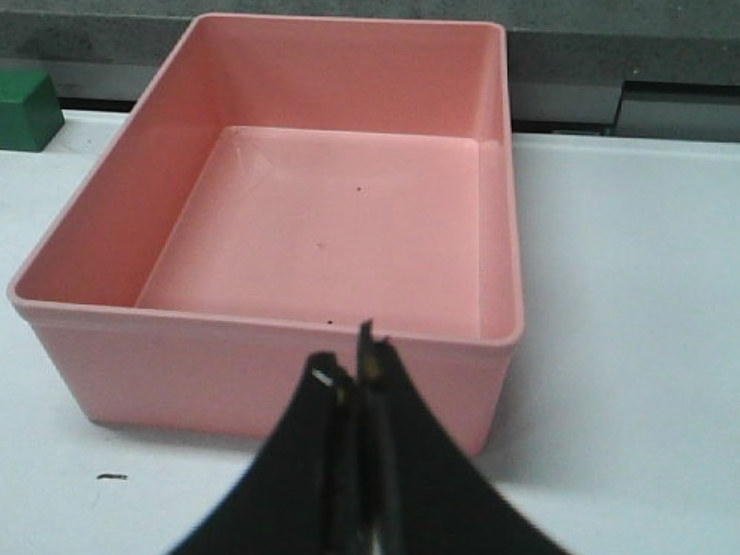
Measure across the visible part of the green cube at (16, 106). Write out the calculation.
Real span ≈ 6.5 cm
Endpoints: (16, 71), (16, 149)
Span in pixels = 149 - 71 = 78 px
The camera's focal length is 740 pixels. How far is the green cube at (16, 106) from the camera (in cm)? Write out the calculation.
Distance from the camera = focal length · real span / span in pixels = 740 · 6.5 / 78 = 61.7 cm
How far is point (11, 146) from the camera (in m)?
0.620
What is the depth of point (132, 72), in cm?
63.7
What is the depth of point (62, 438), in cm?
40.7
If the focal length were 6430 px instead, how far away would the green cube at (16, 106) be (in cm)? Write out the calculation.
Distance from the camera = focal length · real span / span in pixels = 6430 · 6.5 / 78 = 535.8 cm
